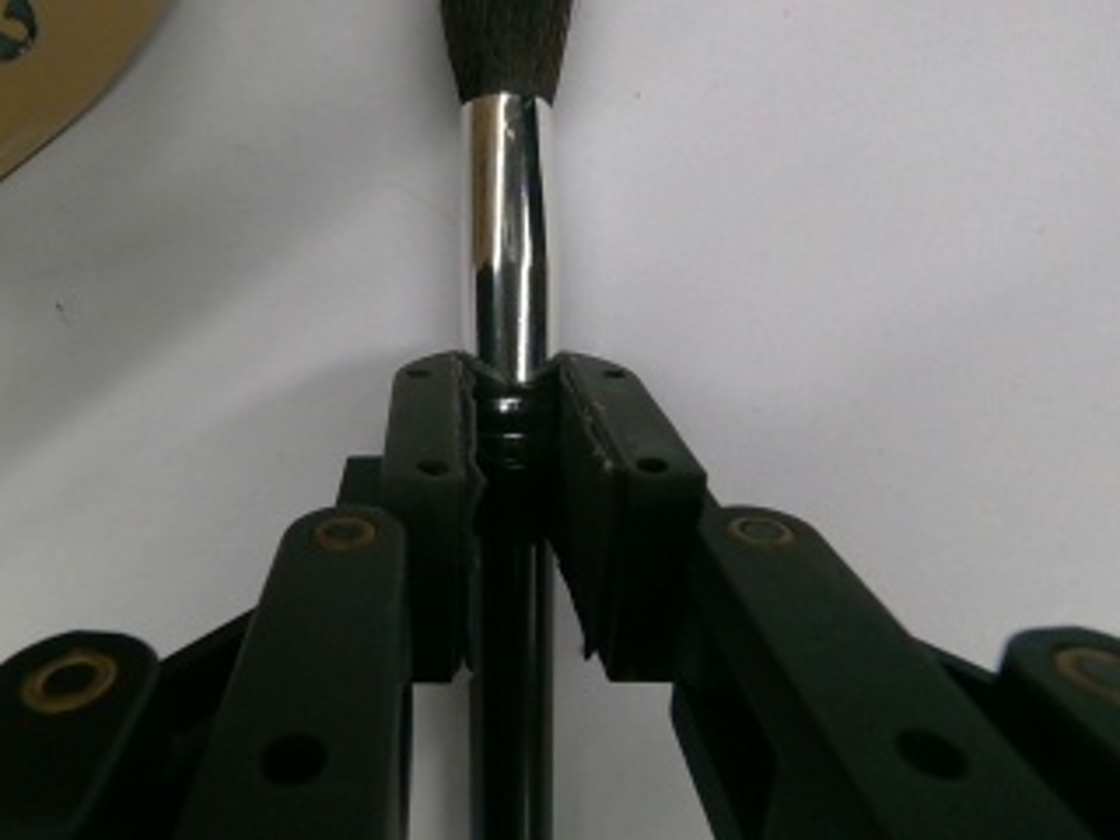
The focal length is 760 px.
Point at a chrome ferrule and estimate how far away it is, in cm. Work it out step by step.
Position in the image: (505, 120)
Edge pixels: (509, 96), (509, 379)
Apparent size = 379 - 96 = 283 px
Physical size ≈ 3.1 cm
Distance from the camera = focal length · physical size / apparent size = 760 · 3.1 / 283 = 8.3 cm
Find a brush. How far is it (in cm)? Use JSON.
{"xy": [505, 36], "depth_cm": 8.5}
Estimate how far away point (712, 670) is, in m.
0.070
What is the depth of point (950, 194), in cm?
10.4
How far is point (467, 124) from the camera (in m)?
0.085
